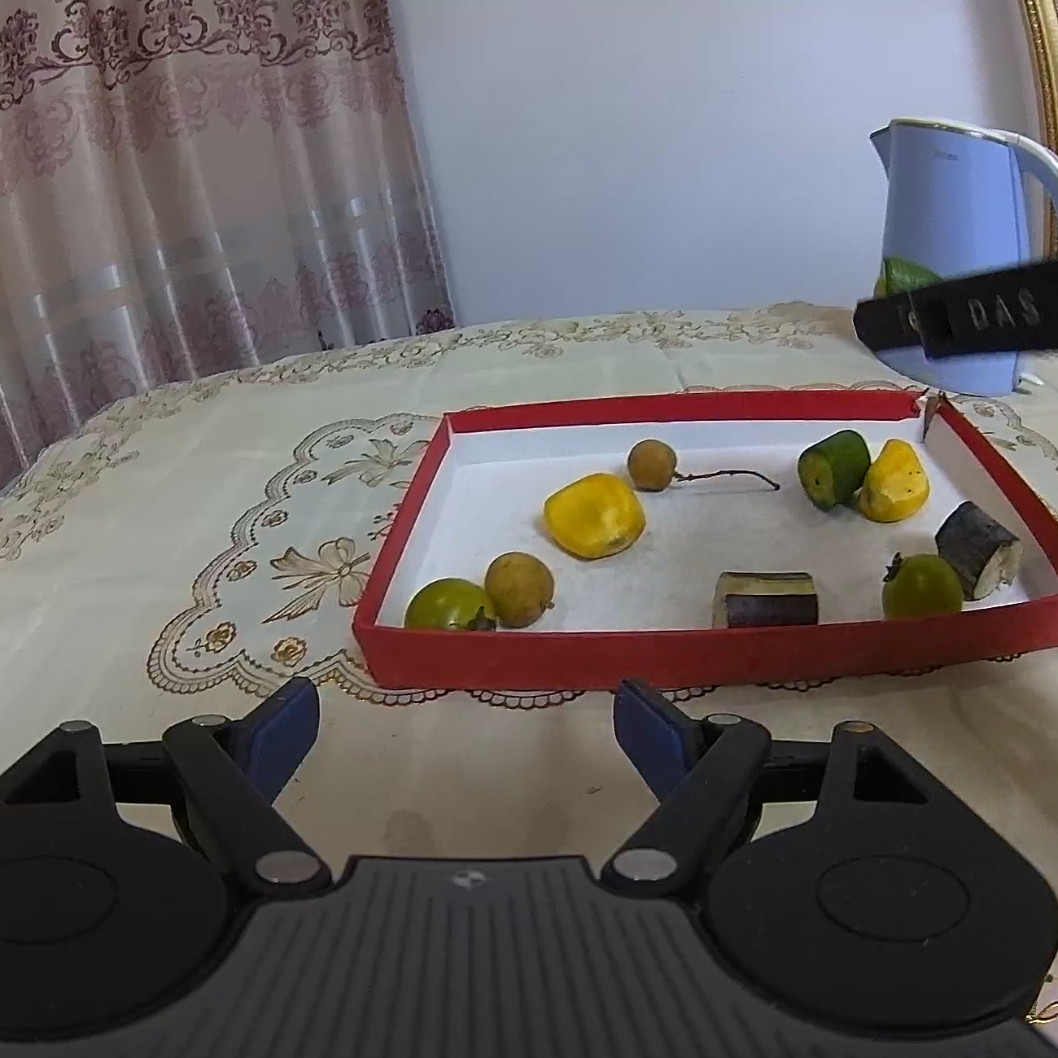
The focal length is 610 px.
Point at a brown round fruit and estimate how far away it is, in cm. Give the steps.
Position in the image: (651, 465)
Edge pixels: (651, 439), (651, 491)
Apparent span = 491 - 439 = 52 px
True span ≈ 2.7 cm
Depth = focal length × true span / apparent span = 610 × 2.7 / 52 = 31.7 cm
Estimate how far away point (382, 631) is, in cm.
21.4
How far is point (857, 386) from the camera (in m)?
0.387
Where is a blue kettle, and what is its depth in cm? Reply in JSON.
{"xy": [931, 240], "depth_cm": 33.8}
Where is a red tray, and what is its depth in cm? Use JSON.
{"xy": [706, 424], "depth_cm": 33.6}
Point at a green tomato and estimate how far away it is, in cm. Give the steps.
Position in the image: (452, 604)
Edge pixels: (409, 602), (492, 605)
Apparent span = √((492 - 409)² + (605 - 602)²) = 83 px
True span ≈ 3.1 cm
Depth = focal length × true span / apparent span = 610 × 3.1 / 83 = 22.8 cm
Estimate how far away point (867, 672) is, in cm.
18.9
